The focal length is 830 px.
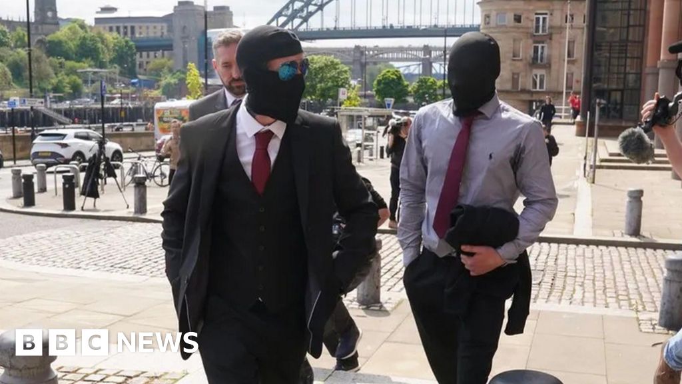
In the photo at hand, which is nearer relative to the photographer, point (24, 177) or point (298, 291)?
point (298, 291)

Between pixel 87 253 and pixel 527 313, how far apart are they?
9069 millimetres

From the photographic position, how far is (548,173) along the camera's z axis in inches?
147

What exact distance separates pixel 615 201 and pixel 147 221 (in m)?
9.79

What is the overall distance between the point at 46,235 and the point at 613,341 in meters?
9.98

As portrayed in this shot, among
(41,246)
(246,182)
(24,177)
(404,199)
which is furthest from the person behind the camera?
(24,177)

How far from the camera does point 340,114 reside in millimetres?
34156

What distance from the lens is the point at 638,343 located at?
684 centimetres

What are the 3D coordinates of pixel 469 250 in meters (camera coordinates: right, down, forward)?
(0.56, 0.25, 3.61)

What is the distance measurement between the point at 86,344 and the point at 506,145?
4260 mm

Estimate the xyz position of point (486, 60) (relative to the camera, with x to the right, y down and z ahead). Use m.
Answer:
(0.65, -0.59, 3.71)

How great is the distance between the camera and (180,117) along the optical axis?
129 feet

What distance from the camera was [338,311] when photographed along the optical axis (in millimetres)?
5008

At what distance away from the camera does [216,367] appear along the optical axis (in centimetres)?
331

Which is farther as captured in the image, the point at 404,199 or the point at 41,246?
the point at 41,246

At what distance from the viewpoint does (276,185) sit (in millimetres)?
3301

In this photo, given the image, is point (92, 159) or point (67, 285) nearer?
point (67, 285)

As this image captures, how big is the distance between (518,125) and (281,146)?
3.59 feet

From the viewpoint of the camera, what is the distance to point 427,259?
12.6 feet

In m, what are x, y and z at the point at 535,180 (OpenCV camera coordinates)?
(0.86, -0.05, 3.69)

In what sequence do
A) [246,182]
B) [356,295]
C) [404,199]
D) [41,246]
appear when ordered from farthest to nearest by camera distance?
1. [41,246]
2. [356,295]
3. [404,199]
4. [246,182]

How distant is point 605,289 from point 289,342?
6.65m

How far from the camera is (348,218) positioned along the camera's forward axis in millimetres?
3525
